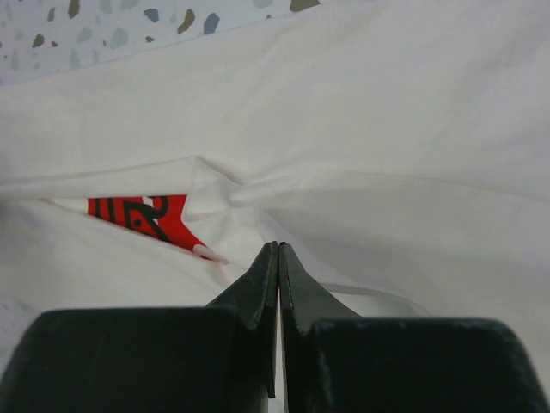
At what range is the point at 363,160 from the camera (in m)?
0.203

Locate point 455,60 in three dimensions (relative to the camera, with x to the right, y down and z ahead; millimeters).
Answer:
(92, -81, 178)

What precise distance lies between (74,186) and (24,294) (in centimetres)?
15.5

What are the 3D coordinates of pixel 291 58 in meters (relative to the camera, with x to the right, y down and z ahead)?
(0.006, -0.097, 0.215)

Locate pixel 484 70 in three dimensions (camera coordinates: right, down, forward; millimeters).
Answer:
(105, -73, 173)

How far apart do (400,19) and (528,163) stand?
0.339 ft

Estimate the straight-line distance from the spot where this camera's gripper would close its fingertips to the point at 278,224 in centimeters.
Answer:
7.9

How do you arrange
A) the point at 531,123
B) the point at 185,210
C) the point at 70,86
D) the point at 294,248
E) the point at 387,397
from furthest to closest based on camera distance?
the point at 70,86 → the point at 185,210 → the point at 294,248 → the point at 531,123 → the point at 387,397

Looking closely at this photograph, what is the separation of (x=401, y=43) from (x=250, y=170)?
0.120 m

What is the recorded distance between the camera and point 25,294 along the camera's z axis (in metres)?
0.366

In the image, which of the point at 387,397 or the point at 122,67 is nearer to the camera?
the point at 387,397

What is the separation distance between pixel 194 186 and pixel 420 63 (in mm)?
166

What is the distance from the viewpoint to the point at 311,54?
0.209m

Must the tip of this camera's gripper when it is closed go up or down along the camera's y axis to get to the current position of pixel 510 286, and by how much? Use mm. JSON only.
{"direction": "down", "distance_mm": 22}

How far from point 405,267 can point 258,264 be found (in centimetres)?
11.8

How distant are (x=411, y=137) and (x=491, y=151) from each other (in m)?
0.041

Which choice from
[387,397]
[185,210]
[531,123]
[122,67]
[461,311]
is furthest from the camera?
[122,67]

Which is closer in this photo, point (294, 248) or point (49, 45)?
point (294, 248)

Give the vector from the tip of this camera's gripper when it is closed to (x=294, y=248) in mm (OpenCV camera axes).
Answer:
(10, 6, 73)

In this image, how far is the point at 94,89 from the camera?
0.290 metres

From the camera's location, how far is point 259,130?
0.229m

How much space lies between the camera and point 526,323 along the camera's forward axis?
177mm

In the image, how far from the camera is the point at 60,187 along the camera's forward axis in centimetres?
32.2

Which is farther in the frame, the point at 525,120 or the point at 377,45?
the point at 377,45

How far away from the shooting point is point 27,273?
0.360 m

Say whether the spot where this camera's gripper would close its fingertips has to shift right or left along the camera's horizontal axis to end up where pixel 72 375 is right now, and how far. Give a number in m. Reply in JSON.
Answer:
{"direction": "left", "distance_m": 0.017}

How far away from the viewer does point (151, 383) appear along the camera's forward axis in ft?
0.097
